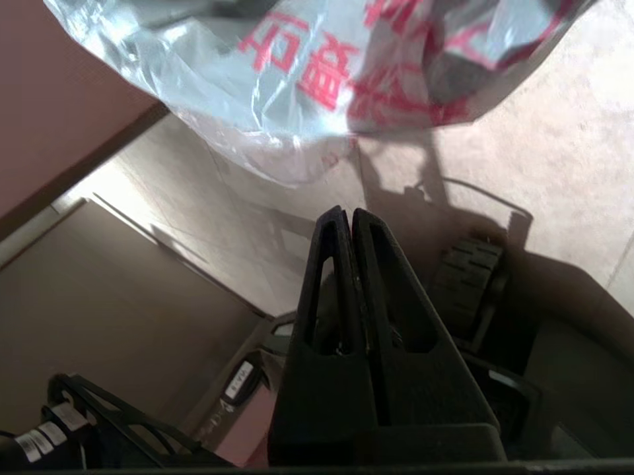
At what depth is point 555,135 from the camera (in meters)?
0.39

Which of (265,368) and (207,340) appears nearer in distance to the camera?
(265,368)

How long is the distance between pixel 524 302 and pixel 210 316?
82.1 cm

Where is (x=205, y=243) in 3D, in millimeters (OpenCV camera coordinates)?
(-266, 15, 1013)

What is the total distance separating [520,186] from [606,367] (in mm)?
232

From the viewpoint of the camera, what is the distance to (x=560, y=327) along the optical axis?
0.49 m

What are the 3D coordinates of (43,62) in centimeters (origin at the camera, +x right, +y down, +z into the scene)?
(-31.9, -20.4, 49.5)

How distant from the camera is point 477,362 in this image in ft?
1.27

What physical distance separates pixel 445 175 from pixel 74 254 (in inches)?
41.15

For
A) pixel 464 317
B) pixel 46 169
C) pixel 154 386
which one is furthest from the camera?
pixel 154 386

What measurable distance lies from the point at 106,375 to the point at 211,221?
1.631 feet

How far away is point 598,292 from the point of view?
0.48 meters

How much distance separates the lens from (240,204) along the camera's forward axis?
2.587ft

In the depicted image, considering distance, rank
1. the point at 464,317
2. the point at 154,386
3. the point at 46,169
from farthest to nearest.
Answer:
the point at 154,386 → the point at 46,169 → the point at 464,317

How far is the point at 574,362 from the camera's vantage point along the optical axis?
0.46 metres

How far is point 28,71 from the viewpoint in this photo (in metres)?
0.48

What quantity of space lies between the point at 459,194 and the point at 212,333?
825mm

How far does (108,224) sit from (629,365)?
1.20 meters

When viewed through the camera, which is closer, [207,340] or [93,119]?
[93,119]

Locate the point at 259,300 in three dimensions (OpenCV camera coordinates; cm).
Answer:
(-14.8, 15.9, 107.7)

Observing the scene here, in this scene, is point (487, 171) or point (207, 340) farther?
point (207, 340)

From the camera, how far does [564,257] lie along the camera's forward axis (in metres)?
0.47

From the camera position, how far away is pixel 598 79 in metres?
0.34
